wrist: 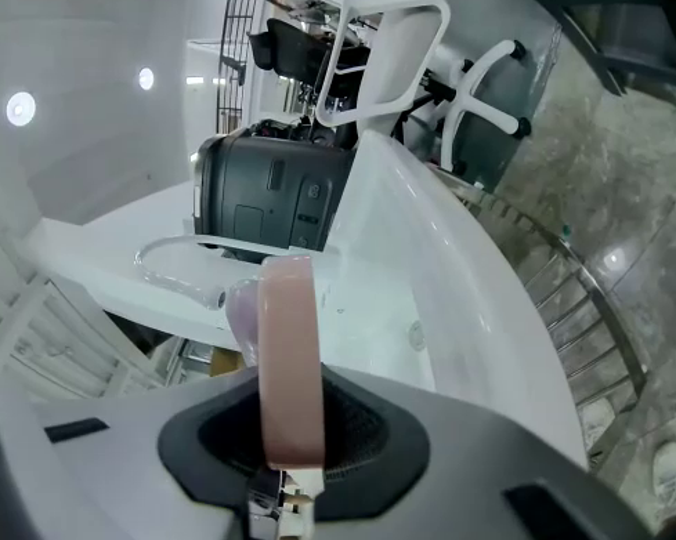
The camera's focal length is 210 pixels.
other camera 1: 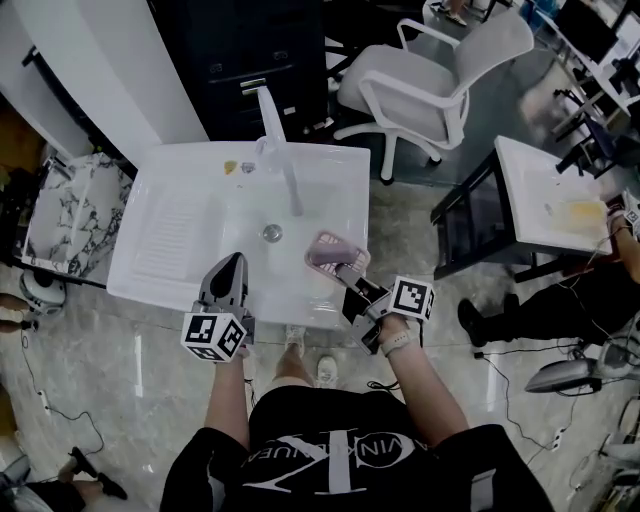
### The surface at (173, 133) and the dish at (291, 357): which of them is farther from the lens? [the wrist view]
Ranking the surface at (173, 133) and the dish at (291, 357) by depth, the farther comes out as the surface at (173, 133).

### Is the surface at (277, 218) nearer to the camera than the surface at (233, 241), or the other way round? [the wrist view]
Looking at the surface at (233, 241) and the surface at (277, 218), the camera sits closer to the surface at (233, 241).

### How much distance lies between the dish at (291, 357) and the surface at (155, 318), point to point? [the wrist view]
The estimated distance from the surface at (155, 318) to the dish at (291, 357) is 194 centimetres.

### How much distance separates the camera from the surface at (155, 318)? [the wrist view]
The surface at (155, 318) lies at roughly 131 centimetres from the camera.

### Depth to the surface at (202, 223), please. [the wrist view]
The distance between the camera and the surface at (202, 223) comes out to 75 centimetres.

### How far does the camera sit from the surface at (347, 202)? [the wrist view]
The range from the camera to the surface at (347, 202) is 40 centimetres.

